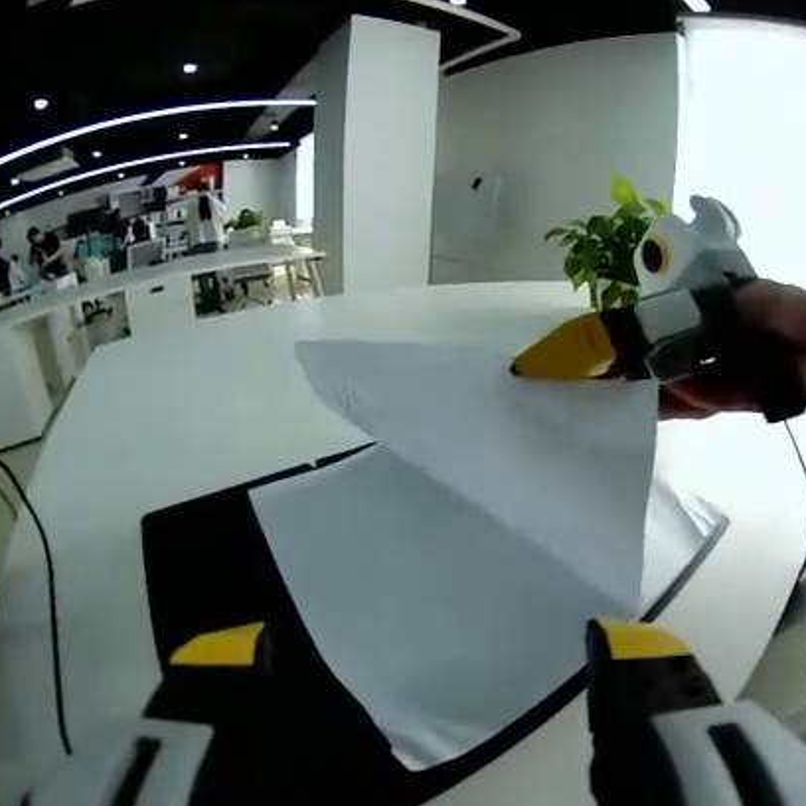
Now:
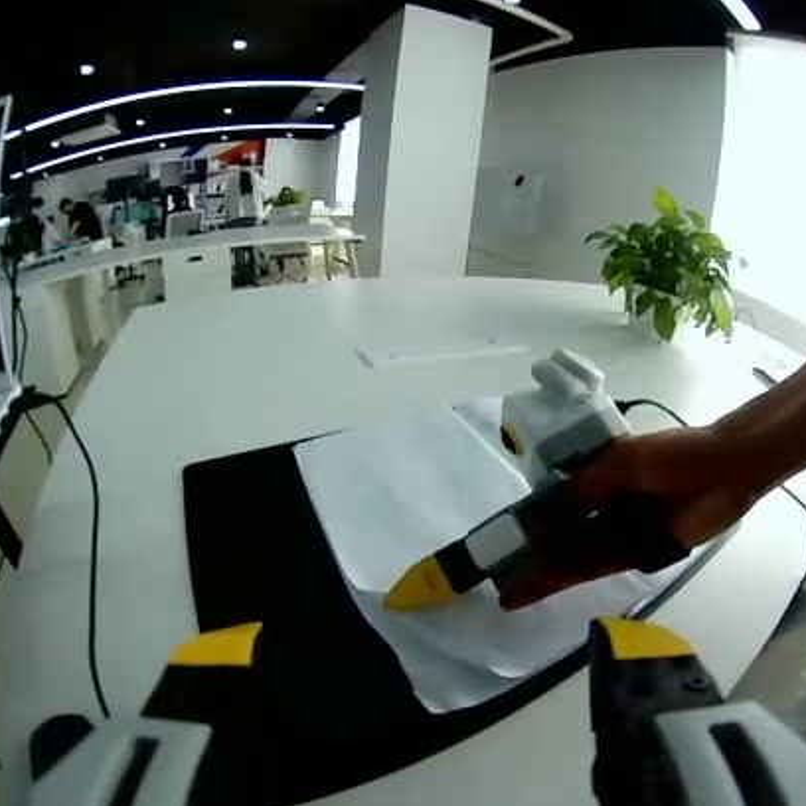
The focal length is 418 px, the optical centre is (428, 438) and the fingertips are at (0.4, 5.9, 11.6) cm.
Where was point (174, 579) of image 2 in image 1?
[139, 636]
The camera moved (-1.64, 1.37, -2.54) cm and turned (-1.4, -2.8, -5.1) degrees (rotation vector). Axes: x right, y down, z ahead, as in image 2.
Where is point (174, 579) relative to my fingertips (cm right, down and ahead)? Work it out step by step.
In image 1: (139, 636)
Lens distortion: too large to triangulate
Estimated depth ≈ 25.4 cm
Right of the camera ≈ -18.7 cm
Down from the camera ≈ 10.5 cm
Offset = (right, down, depth) - fingertips = (-18.7, 10.5, 25.4) - (0.4, 5.9, 11.6) = (-19.1, 4.6, 13.8) cm
Between the fingers? no
